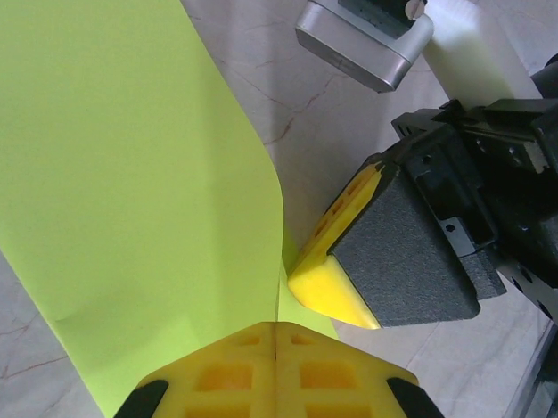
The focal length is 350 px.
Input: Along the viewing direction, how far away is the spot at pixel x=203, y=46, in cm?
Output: 14.7
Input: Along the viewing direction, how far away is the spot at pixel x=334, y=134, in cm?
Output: 18.1
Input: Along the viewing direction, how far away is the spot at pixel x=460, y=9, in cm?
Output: 10.2
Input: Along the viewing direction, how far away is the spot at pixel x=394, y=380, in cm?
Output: 6.3
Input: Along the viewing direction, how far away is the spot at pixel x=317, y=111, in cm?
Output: 17.7
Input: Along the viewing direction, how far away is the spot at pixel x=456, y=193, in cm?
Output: 11.7
